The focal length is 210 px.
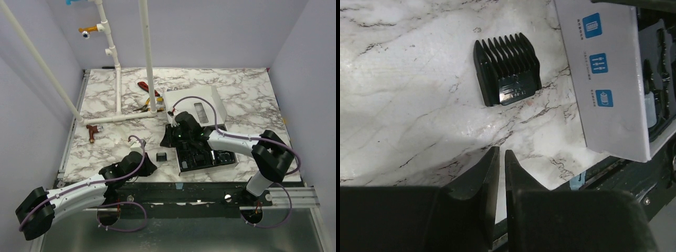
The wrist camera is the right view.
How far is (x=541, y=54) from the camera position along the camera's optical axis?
174mm

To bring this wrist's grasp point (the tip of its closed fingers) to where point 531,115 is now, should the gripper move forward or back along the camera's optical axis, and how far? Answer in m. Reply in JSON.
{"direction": "forward", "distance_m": 0.027}

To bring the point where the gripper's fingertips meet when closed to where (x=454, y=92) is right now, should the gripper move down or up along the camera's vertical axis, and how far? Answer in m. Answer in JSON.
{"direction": "up", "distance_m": 0.043}

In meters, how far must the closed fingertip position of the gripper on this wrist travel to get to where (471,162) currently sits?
0.022

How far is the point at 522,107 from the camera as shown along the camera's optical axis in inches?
6.72

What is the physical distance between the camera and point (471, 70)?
0.143 meters

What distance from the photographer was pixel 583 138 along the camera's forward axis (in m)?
0.219

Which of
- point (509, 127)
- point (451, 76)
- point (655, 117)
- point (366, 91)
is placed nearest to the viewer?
point (366, 91)

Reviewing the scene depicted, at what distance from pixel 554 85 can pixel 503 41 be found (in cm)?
6.4

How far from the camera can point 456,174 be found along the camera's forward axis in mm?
146

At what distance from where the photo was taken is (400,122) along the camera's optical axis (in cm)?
12.3

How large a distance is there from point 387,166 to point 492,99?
0.077 metres

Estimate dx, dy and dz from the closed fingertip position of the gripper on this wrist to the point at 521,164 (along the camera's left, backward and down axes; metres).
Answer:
(-0.017, -0.028, 0.012)

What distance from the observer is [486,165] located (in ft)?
0.352

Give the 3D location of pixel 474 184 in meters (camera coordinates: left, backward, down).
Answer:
(0.014, -0.082, 0.022)

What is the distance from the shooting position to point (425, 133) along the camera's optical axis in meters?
0.132

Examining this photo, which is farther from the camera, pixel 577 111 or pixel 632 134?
pixel 577 111

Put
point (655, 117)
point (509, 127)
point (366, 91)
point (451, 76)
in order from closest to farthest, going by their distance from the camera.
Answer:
point (366, 91) < point (451, 76) < point (509, 127) < point (655, 117)

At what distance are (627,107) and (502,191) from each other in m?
0.122

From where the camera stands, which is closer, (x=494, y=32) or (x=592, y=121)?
(x=494, y=32)

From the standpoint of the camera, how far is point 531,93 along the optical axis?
0.527ft

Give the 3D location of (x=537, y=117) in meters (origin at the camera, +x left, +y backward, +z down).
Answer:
(-0.025, -0.180, -0.010)

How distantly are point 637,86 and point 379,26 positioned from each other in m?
0.172

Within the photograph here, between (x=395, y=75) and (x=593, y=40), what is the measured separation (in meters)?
0.144

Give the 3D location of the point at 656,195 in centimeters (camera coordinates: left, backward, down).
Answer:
(-24.0, -33.1, 11.0)

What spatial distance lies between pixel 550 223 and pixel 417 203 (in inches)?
0.81
